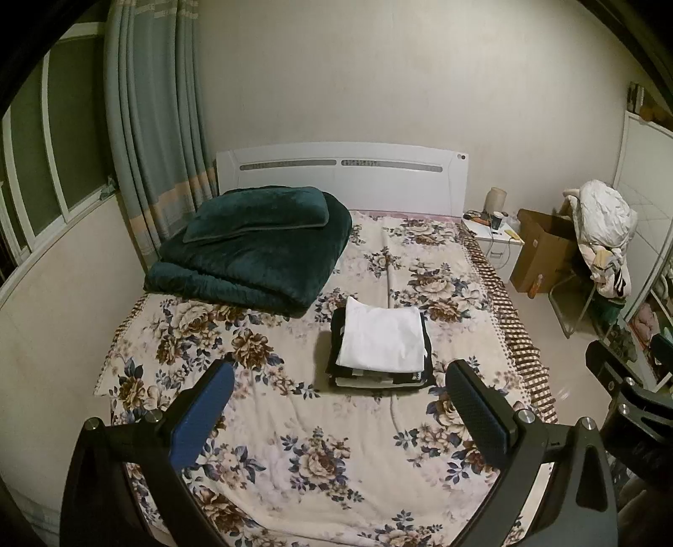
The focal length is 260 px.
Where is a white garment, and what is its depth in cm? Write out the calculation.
Location: (382, 338)
Endpoints: (343, 331), (424, 343)
Span in pixels = sqrt((424 - 343)^2 + (343 - 331)^2) = 82 px
Physical span ≈ 21.8 cm
Distance from the camera = focal length * physical span / span in pixels = 260 * 21.8 / 82 = 69.1 cm
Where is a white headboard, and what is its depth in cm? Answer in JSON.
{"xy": [365, 175], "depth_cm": 157.0}
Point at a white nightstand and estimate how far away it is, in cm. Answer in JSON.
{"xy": [501, 249], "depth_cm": 149.9}
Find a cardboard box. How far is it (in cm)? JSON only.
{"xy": [550, 248], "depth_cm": 138.7}
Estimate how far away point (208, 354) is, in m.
0.79
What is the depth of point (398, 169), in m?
1.52
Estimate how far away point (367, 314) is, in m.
0.72
